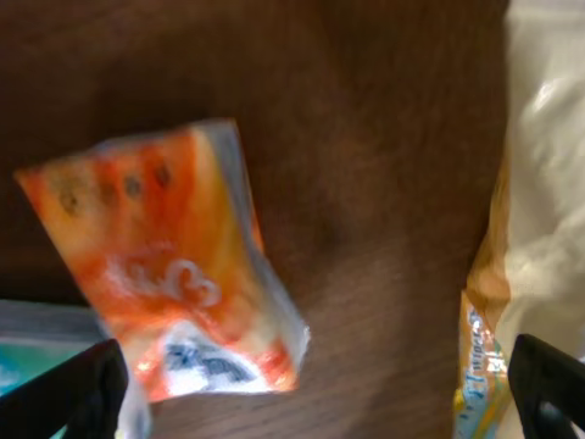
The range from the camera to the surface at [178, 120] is 0.120 metres.
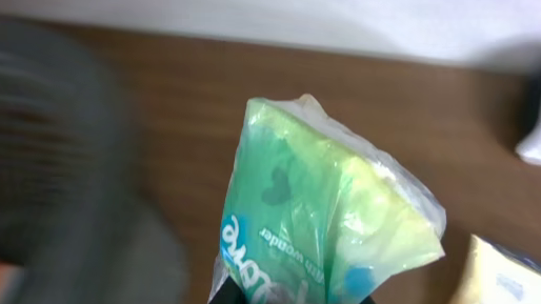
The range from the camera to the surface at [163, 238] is 0.396 metres.
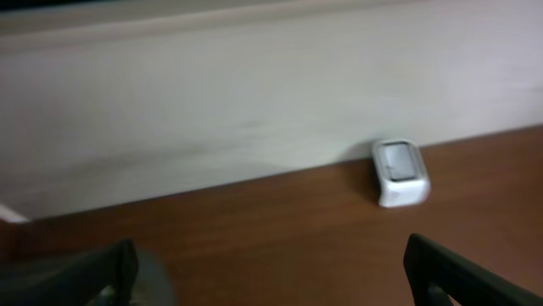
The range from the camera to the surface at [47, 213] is 0.590 metres.
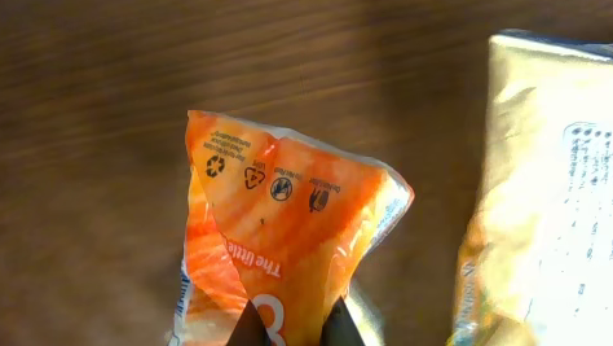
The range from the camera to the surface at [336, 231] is 0.082 metres.
